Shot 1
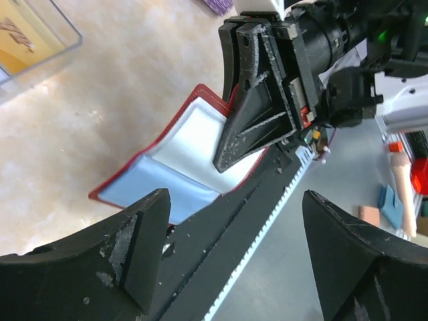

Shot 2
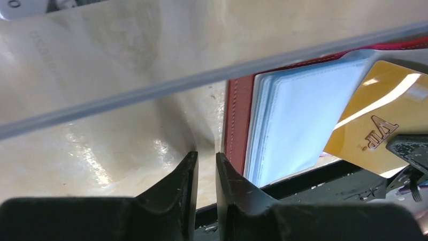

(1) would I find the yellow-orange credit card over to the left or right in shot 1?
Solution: left
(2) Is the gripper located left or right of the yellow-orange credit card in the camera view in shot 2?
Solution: left
